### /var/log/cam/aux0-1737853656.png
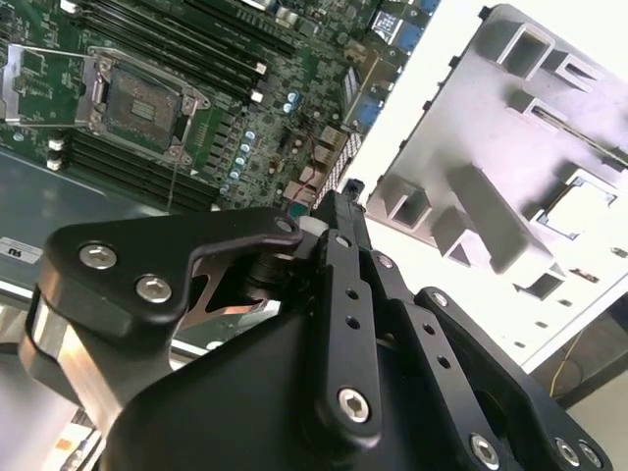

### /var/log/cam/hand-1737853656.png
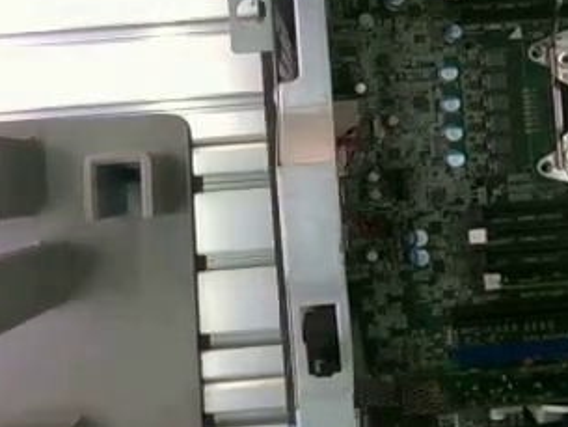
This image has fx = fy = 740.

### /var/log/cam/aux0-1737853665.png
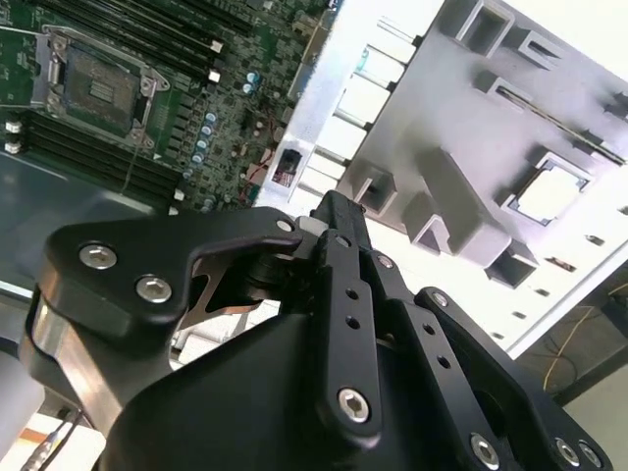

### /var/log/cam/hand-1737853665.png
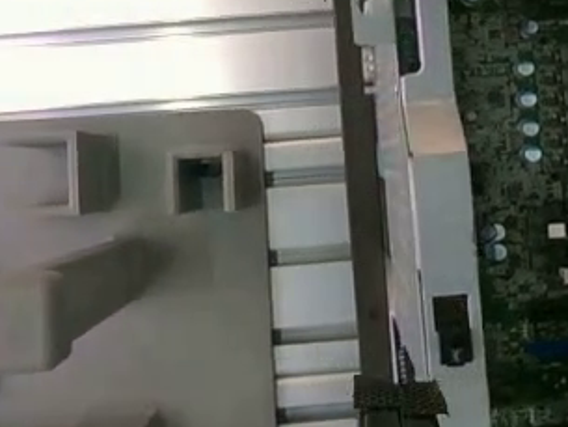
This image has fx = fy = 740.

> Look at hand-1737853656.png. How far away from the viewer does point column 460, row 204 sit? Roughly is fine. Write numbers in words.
Thirty-five centimetres
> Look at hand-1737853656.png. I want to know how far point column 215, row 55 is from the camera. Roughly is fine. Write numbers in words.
Thirty-seven centimetres
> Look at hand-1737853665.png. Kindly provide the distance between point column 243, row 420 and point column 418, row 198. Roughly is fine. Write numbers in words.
Twenty-one centimetres
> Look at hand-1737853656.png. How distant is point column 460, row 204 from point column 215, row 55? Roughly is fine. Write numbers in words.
Fourteen centimetres
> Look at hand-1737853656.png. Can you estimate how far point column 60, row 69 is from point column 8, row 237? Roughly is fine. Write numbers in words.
Nine centimetres
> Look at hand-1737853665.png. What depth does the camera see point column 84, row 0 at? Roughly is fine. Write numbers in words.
Thirty-eight centimetres
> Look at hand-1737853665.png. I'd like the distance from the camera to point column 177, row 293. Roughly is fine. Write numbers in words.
Thirty-eight centimetres
